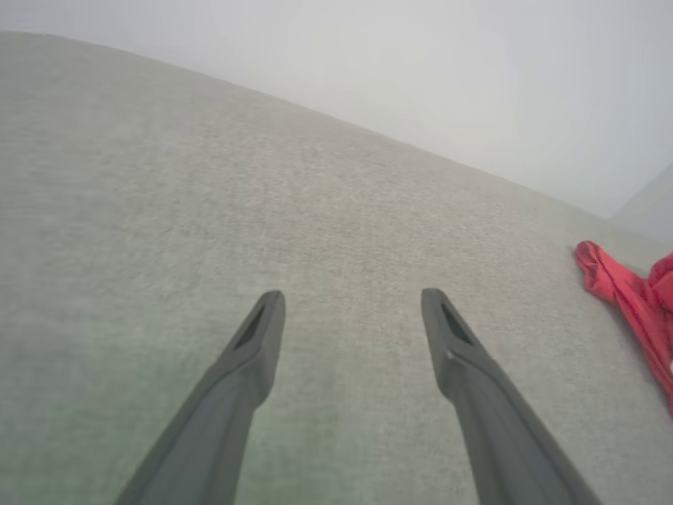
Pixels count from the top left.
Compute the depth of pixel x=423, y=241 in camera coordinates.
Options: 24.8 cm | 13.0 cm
24.8 cm

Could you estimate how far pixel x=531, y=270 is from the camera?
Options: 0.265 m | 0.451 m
0.265 m

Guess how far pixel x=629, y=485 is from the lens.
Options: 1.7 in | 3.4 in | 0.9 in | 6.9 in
6.9 in

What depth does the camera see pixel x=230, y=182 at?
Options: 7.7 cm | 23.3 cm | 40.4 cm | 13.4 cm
23.3 cm

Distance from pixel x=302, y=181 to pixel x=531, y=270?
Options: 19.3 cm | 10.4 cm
19.3 cm

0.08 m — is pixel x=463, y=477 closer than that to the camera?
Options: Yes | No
No

